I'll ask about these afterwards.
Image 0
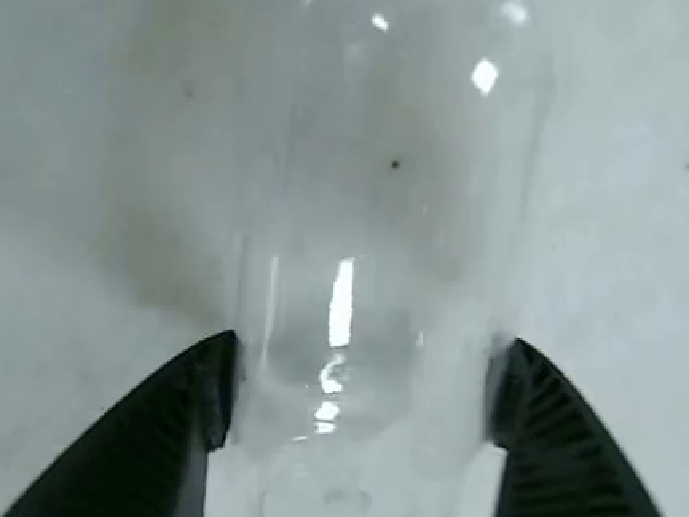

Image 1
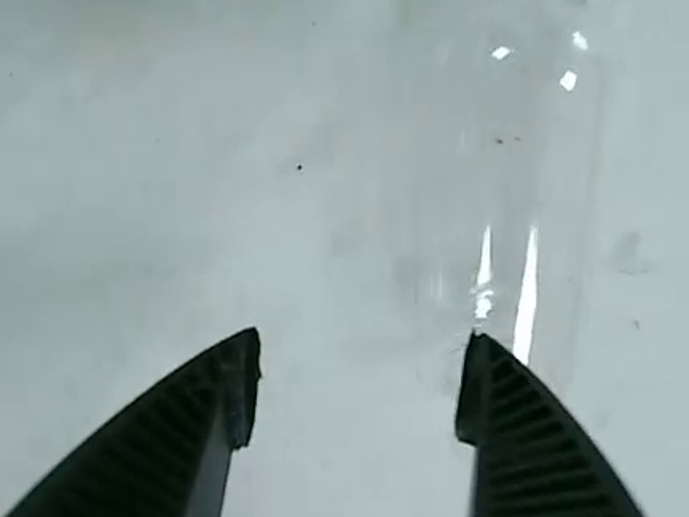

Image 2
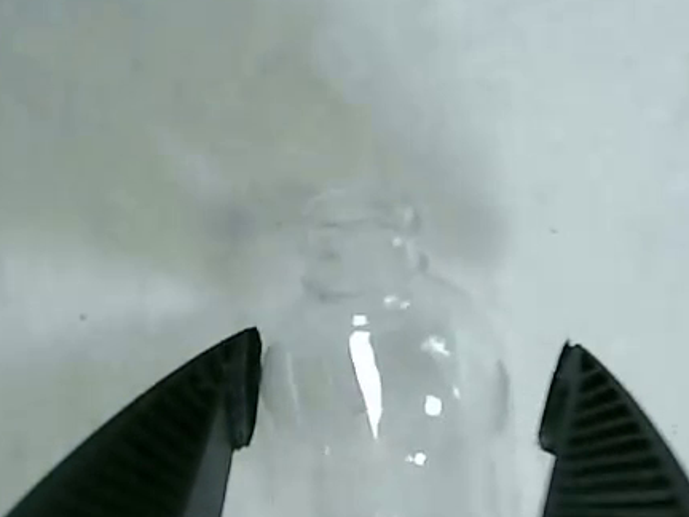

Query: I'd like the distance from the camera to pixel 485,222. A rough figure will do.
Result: around 0.15 meters
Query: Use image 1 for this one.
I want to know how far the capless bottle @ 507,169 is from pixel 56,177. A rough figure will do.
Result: around 0.12 meters
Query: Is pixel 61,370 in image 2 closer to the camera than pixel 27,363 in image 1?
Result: yep
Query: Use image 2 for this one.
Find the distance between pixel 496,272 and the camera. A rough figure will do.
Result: around 0.16 meters
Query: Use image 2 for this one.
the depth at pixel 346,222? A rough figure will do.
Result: around 0.15 meters
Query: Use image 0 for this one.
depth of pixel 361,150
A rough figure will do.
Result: around 0.13 meters
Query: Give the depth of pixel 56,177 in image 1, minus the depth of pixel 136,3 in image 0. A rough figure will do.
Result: 0.07 meters
